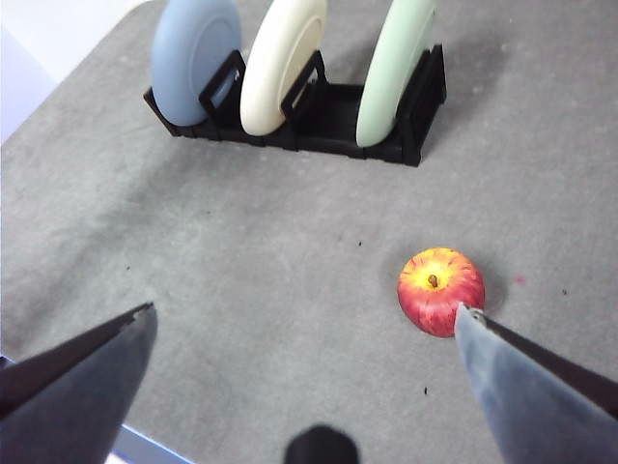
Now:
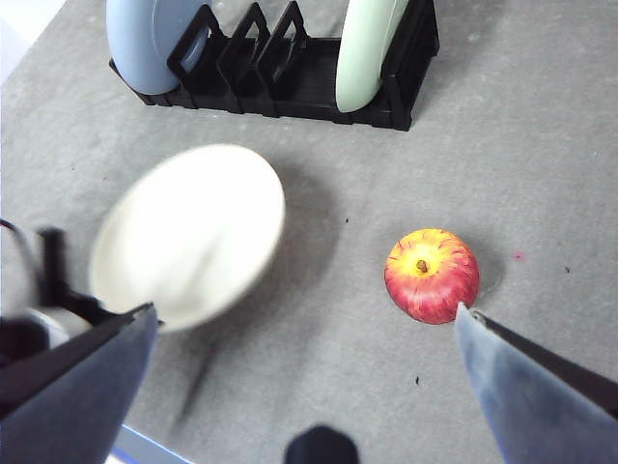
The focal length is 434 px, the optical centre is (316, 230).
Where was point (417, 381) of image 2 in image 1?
[425, 391]
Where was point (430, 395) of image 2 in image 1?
[438, 405]
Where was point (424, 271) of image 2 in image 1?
[434, 285]
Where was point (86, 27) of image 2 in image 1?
[117, 65]
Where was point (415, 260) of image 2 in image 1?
[427, 275]
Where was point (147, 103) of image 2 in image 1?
[173, 134]
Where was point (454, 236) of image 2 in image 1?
[462, 255]
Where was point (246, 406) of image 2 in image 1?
[259, 414]
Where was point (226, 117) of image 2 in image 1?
[248, 149]
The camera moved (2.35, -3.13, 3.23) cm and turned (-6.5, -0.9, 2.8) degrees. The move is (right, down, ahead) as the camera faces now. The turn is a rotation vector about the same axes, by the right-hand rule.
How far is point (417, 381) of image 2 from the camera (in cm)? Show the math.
Match in image 1: (425, 391)
Lens distortion: small
Corrected for the turn = (425, 391) rotated by (6.5, 0.9, -2.8) degrees = (435, 332)
Shift in y = 332 - 381 = -49 px
Pixels from centre = 332 - 230 = 102 px
Depth = (focal length * move down - pixels from centre * move ahead) / shift = (434 * (-3.13) - 102 * 3.23) / (-49) = (-1358.42 - 329.46) / (-49) = -1687.88 / (-49) = 34.4 cm
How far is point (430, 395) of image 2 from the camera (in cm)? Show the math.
Match in image 1: (438, 405)
Lens distortion: small
Corrected for the turn = (438, 405) rotated by (6.5, 0.9, -2.8) degrees = (448, 345)
Shift in y = 345 - 395 = -50 px
Pixels from centre = 345 - 230 = 115 px
Depth = (focal length * move down - pixels from centre * move ahead) / shift = (434 * (-3.13) - 115 * 3.23) / (-50) = (-1358.42 - 371.45) / (-50) = -1729.87 / (-50) = 34.6 cm
